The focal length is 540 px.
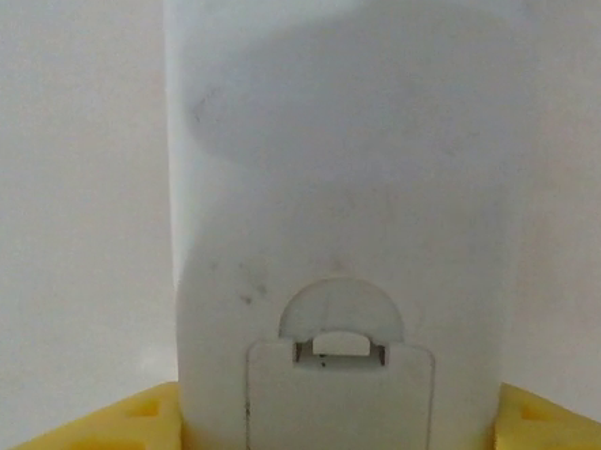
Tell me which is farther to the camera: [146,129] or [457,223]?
[146,129]

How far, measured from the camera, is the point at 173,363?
139 mm

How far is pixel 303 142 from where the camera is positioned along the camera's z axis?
0.064 metres

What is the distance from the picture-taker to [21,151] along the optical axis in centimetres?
13.8

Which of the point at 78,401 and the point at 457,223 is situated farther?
the point at 78,401

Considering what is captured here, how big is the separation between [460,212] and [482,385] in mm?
24

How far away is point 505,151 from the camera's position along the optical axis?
0.064m

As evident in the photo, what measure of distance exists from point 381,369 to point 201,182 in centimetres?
3.3

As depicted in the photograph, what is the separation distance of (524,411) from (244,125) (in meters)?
0.059

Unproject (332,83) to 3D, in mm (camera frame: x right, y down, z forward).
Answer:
(4, -17, 62)

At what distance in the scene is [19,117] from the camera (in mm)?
136

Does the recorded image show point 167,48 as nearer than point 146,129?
Yes

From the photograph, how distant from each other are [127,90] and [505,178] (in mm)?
94

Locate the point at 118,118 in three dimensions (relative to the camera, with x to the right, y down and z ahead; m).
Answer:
(-0.043, -0.025, 0.129)

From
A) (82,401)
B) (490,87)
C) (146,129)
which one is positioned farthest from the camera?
(82,401)

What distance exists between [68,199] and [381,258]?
0.323ft

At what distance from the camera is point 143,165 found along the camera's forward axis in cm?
13.0

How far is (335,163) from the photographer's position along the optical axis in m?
0.064

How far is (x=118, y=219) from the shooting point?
134 millimetres

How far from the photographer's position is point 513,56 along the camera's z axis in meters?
0.062

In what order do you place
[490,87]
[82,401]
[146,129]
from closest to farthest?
[490,87] → [146,129] → [82,401]

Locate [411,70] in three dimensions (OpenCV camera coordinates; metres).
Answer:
(0.013, -0.018, 0.062)

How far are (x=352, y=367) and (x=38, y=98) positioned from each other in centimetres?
10.7
